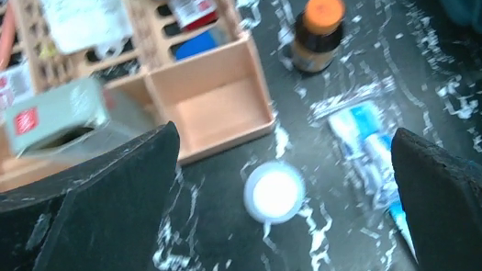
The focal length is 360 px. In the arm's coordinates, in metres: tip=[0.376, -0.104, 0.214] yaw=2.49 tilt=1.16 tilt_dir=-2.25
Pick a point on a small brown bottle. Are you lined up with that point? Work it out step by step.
Small brown bottle: pixel (319, 25)
Going straight down, the gripper lands at: (272, 161)
Error right in the picture ≈ 0.033 m
Error up in the picture ≈ 0.102 m
Picture right, in the arm's axes = (cos(yaw), sin(yaw)) = (cos(2.49), sin(2.49)) = (-0.795, 0.606)
Picture up, in the arm's axes = (-sin(yaw), cos(yaw)) = (-0.606, -0.795)
Move = error right * picture right + error up * picture up = 0.033 * (-0.795, 0.606) + 0.102 * (-0.606, -0.795) = (-0.088, -0.061) m
New position = tip + move = (0.376, -0.104) + (-0.088, -0.061) = (0.288, -0.165) m
Distance to move = sqrt((-0.088)^2 + (-0.061)^2) = 0.107 m
Lined up (within 0.02 m)? 0.107 >= 0.02, so no
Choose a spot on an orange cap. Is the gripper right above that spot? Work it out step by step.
Orange cap: pixel (325, 7)
Going straight down, the gripper lands at: (272, 161)
Error right in the picture ≈ 0.038 m
Error up in the picture ≈ 0.117 m
Picture right, in the arm's axes = (cos(yaw), sin(yaw)) = (cos(2.49), sin(2.49)) = (-0.795, 0.606)
Picture up, in the arm's axes = (-sin(yaw), cos(yaw)) = (-0.606, -0.795)
Move = error right * picture right + error up * picture up = 0.038 * (-0.795, 0.606) + 0.117 * (-0.606, -0.795) = (-0.101, -0.070) m
New position = tip + move = (0.376, -0.104) + (-0.101, -0.070) = (0.275, -0.174) m
Distance to move = sqrt((-0.101)^2 + (-0.070)^2) = 0.123 m
Lined up (within 0.02 m)? 0.123 >= 0.02, so no
